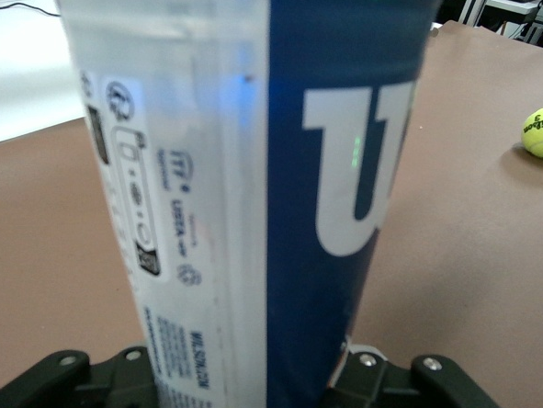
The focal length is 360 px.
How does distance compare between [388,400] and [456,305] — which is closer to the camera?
[388,400]

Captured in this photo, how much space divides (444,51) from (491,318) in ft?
2.350

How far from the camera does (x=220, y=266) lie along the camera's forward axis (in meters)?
0.067

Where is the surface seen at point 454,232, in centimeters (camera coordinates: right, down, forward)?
(18.0, 2.8, 34.6)

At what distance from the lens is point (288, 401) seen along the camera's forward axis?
0.298 feet

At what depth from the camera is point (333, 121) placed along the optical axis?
0.191 feet

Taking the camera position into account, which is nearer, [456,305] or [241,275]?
[241,275]

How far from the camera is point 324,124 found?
0.058 metres

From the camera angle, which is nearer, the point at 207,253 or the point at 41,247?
the point at 207,253

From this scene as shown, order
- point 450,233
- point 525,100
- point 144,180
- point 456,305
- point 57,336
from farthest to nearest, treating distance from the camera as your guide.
point 525,100 > point 450,233 > point 456,305 > point 57,336 > point 144,180

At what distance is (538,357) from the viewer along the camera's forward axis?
0.252 meters

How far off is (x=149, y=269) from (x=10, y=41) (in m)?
0.771

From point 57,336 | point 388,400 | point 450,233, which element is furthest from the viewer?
point 450,233

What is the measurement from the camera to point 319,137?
59 millimetres

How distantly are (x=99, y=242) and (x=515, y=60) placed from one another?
94.0 cm

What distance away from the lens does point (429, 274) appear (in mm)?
304

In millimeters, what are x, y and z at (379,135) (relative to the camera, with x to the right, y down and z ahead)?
(20, -13, 65)

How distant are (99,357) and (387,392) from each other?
0.654ft

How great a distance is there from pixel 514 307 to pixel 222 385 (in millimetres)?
292

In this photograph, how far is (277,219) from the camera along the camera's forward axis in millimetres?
63

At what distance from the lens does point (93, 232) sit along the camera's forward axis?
30.8 cm

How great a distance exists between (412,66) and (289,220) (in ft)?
0.115

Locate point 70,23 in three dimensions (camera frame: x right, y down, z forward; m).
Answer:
(-0.032, -0.029, 0.057)
